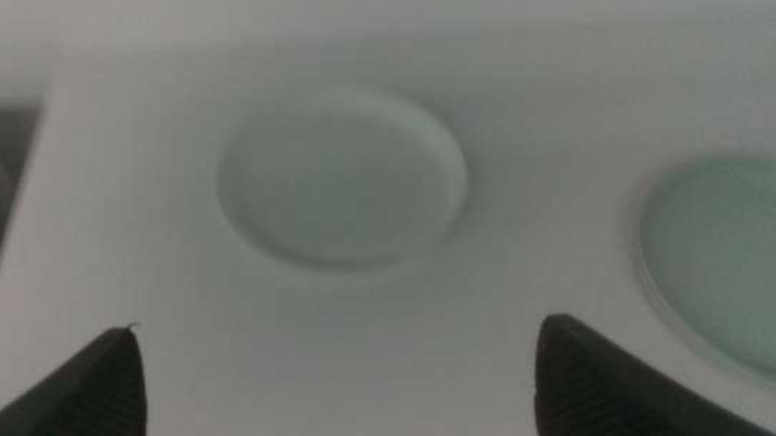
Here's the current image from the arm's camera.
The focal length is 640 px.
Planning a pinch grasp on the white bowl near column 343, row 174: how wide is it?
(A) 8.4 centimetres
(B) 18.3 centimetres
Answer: B
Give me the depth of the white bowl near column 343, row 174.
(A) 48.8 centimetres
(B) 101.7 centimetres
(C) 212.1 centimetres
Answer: A
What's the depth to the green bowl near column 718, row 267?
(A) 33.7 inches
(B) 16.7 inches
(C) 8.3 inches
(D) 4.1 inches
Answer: B
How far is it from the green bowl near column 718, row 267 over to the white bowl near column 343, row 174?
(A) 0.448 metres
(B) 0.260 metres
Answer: B
